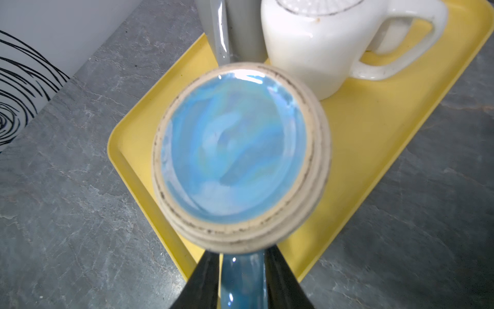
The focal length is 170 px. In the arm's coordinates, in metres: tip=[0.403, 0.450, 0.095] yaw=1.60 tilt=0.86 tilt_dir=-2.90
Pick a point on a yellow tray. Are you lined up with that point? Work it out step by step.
Yellow tray: pixel (376, 113)
Spot straight below the gripper: (239, 252)
Error right in the image ≈ 0.123 m
Error up in the image ≈ 0.108 m
Image right, in the arm's axes = (cos(yaw), sin(yaw)) = (cos(1.60), sin(1.60)) = (-0.029, 1.000)
Image up, in the arm's axes = (-sin(yaw), cos(yaw)) = (-1.000, -0.029)
Move = error right × image right + error up × image up = 0.123 × (-0.029, 1.000) + 0.108 × (-1.000, -0.029) = (-0.112, 0.120) m
Goal = tip + move = (0.403, 0.450) + (-0.112, 0.120) = (0.291, 0.570) m
Length of the move = √((-0.112)² + 0.120²) = 0.164 m
Lined up (within 0.02 m)? 0.164 ≥ 0.02, so no
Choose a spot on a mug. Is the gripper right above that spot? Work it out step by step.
Mug: pixel (319, 34)
Spot straight below the gripper: (239, 252)
Error right in the image ≈ 0.060 m
Error up in the image ≈ 0.124 m
Image right, in the arm's axes = (cos(yaw), sin(yaw)) = (cos(1.60), sin(1.60)) = (-0.029, 1.000)
Image up, in the arm's axes = (-sin(yaw), cos(yaw)) = (-1.000, -0.029)
Move = error right × image right + error up × image up = 0.060 × (-0.029, 1.000) + 0.124 × (-1.000, -0.029) = (-0.126, 0.056) m
Goal = tip + move = (0.403, 0.450) + (-0.126, 0.056) = (0.277, 0.506) m
Length of the move = √((-0.126)² + 0.056²) = 0.138 m
Lined up (within 0.02 m)? 0.138 ≥ 0.02, so no
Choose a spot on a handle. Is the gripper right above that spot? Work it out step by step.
Handle: pixel (428, 10)
Spot straight below the gripper: (239, 252)
Error right in the image ≈ 0.126 m
Error up in the image ≈ 0.132 m
Image right, in the arm's axes = (cos(yaw), sin(yaw)) = (cos(1.60), sin(1.60)) = (-0.029, 1.000)
Image up, in the arm's axes = (-sin(yaw), cos(yaw)) = (-1.000, -0.029)
Move = error right × image right + error up × image up = 0.126 × (-0.029, 1.000) + 0.132 × (-1.000, -0.029) = (-0.136, 0.122) m
Goal = tip + move = (0.403, 0.450) + (-0.136, 0.122) = (0.267, 0.572) m
Length of the move = √((-0.136)² + 0.122²) = 0.183 m
Lined up (within 0.02 m)? 0.183 ≥ 0.02, so no
